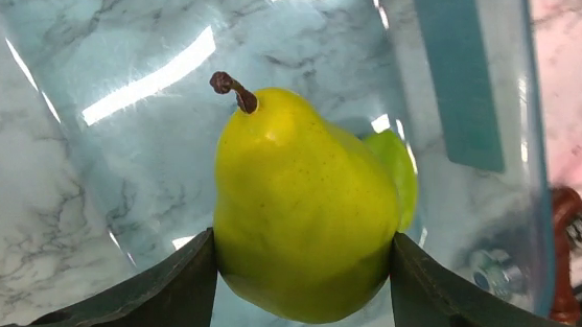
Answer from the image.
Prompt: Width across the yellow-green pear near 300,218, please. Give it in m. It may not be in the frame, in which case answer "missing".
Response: Around 0.059 meters across.

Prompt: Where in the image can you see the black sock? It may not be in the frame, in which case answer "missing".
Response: missing

